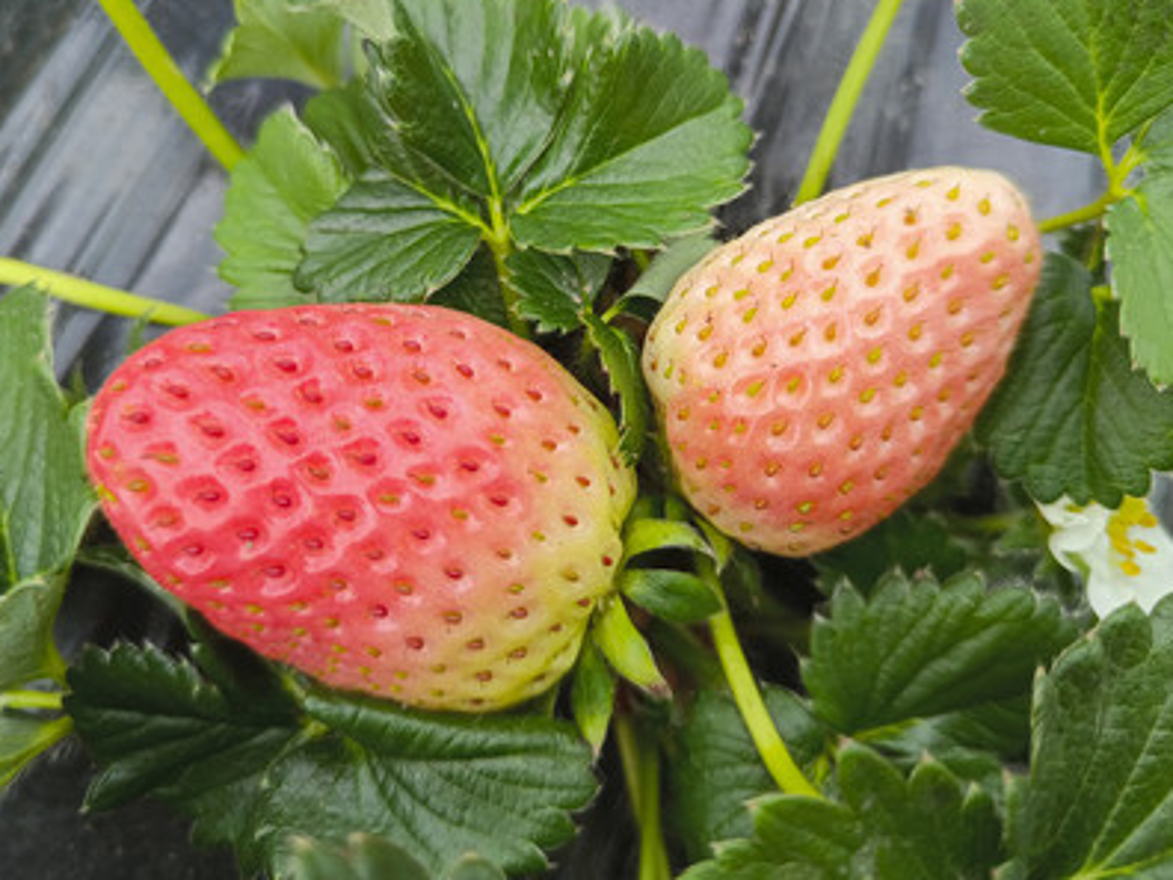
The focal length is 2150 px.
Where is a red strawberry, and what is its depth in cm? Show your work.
Position in the image: (368, 496)
Opposite edges: (96, 413), (617, 561)
Apparent size = √((617 − 96)² + (561 − 413)²) = 542 px
True size ≈ 4.9 cm
Distance = focal length × true size ÷ apparent size = 2150 × 4.9 ÷ 542 = 19.4 cm
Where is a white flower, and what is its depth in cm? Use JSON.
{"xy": [1118, 552], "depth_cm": 23.0}
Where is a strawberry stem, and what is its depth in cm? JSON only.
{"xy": [875, 37], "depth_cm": 23.1}
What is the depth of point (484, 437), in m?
0.20
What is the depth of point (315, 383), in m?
0.19
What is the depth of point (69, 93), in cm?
27.4
